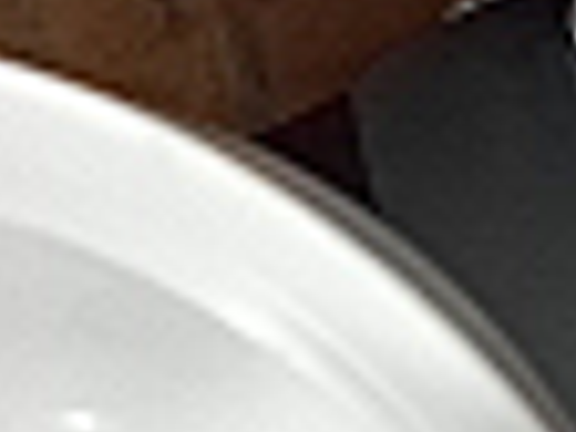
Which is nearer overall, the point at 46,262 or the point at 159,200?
the point at 159,200

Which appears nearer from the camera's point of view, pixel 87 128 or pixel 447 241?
pixel 87 128

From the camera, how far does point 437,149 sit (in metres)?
0.526

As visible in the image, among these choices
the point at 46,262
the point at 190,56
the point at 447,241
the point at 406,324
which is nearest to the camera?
the point at 406,324

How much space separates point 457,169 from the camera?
0.515 m

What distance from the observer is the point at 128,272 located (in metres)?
0.161

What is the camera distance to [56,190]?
0.142 metres

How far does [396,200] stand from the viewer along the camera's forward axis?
21.10 inches

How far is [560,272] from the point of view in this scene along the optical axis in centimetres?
46.4

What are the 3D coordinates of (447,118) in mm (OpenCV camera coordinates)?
(91, -55, 526)

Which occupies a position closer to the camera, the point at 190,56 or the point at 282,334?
the point at 282,334

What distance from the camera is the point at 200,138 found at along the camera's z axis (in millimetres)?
137

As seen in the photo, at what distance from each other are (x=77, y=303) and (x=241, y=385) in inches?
1.29

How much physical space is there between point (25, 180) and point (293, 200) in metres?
0.041

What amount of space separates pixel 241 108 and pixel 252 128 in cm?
2.6

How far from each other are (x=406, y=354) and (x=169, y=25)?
0.949m

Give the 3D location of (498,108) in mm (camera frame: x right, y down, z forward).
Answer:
(116, -59, 508)

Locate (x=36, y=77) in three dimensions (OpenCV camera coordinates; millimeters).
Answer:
(-35, -19, 140)

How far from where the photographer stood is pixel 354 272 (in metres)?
0.127

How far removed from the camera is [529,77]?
1.639 ft

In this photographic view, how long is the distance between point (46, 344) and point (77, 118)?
5.4 cm

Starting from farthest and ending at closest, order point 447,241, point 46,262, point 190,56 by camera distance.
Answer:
point 190,56 > point 447,241 > point 46,262
